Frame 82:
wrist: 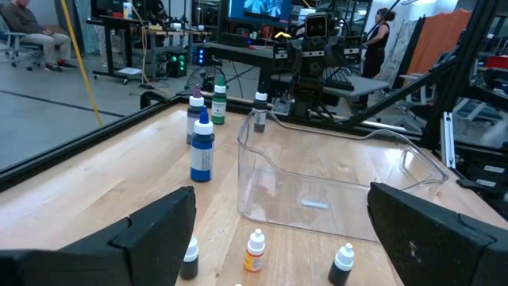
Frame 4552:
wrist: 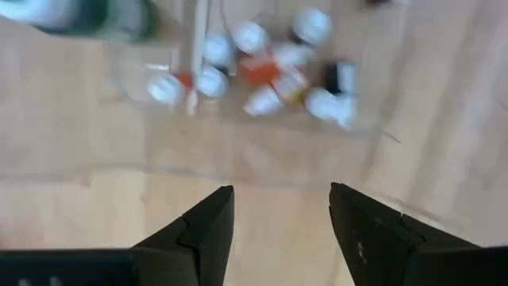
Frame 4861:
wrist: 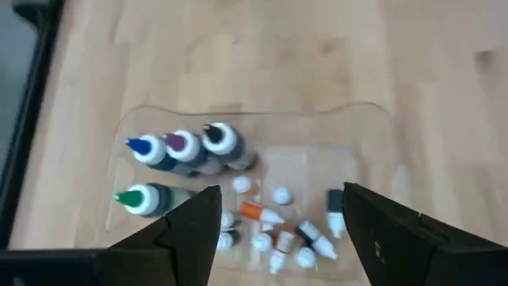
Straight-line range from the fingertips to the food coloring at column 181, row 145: 6.1 inches.
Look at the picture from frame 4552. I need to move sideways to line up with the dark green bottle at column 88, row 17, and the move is 3.7 inches to the left.
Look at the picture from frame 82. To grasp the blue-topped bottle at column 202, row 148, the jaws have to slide left.
